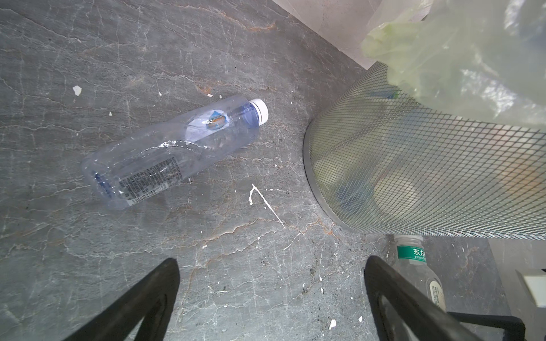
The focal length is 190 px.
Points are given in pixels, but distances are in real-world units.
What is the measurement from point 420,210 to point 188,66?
322 millimetres

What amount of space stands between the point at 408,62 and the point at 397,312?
0.14m

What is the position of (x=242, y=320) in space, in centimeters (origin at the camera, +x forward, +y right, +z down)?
(19.8, -3.2, 15.3)

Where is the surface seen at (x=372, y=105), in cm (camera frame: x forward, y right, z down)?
(21.2, 11.0, -5.8)

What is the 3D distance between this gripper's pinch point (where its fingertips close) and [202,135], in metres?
0.14

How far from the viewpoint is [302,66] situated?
0.38 meters

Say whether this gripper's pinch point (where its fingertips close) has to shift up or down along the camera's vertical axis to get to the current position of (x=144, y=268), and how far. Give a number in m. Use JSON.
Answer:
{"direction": "down", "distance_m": 0.040}

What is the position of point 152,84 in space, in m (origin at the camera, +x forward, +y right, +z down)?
(0.227, -0.143, -0.086)

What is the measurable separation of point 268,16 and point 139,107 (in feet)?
0.97

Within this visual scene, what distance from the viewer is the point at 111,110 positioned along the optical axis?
0.20 metres

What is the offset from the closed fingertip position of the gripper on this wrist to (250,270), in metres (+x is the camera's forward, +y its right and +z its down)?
(0.123, -0.025, 0.064)

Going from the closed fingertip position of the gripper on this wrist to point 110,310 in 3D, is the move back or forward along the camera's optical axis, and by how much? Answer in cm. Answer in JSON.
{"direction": "back", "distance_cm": 3.1}

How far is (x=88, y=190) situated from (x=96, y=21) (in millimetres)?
184

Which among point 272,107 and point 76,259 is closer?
point 76,259

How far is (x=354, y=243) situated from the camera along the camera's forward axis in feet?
1.00

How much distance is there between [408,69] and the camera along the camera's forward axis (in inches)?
5.12

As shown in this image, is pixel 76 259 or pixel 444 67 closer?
pixel 444 67

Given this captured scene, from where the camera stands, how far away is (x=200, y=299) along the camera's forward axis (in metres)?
0.19

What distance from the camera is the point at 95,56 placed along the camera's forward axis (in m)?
0.21

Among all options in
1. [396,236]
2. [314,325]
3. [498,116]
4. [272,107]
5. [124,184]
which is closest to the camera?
[498,116]

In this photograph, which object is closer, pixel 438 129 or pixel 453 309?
pixel 438 129

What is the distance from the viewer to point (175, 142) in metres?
0.17

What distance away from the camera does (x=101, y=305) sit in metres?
0.15

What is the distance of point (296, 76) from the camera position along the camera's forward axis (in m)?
0.36

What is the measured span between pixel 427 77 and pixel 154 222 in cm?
24.7

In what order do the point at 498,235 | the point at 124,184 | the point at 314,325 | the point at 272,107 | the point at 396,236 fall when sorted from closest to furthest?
the point at 124,184 → the point at 498,235 → the point at 314,325 → the point at 272,107 → the point at 396,236

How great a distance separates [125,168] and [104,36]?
0.570 feet
